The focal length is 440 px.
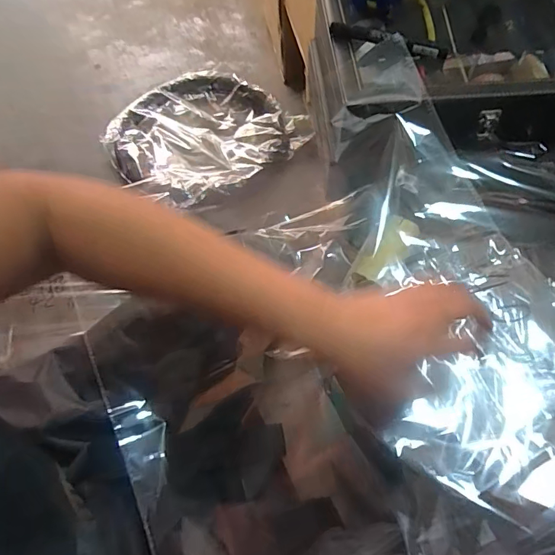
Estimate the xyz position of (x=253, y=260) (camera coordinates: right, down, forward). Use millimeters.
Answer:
(-16, -13, 307)

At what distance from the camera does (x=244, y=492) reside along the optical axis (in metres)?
0.44

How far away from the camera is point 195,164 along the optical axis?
1060 mm

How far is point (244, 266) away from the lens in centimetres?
30.6

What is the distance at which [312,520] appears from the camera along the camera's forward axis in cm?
43.5

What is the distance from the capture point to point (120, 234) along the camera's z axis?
28.9cm

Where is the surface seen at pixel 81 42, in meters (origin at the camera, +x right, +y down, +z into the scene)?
(-0.583, -0.707, 1.318)

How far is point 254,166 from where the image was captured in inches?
40.62

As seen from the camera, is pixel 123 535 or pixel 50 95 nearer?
pixel 123 535

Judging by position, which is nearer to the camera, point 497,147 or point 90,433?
point 90,433

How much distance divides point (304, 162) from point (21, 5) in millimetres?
1105

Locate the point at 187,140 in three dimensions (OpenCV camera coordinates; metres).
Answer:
(-0.225, -0.350, 1.108)

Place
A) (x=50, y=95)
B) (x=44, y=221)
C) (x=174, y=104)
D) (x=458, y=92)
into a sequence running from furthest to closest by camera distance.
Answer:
1. (x=50, y=95)
2. (x=174, y=104)
3. (x=458, y=92)
4. (x=44, y=221)

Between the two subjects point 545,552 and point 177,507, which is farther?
point 177,507

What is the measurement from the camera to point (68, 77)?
4.162 feet

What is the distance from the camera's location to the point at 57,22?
1399mm

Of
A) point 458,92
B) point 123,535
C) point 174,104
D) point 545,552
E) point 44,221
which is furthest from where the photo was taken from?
point 174,104

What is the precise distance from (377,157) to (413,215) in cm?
7.7

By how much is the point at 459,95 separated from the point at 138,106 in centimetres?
88.8

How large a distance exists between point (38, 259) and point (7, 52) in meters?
1.43

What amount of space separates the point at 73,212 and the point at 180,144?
0.88 meters

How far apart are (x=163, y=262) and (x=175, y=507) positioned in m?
0.23

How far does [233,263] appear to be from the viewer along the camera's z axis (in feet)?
1.00
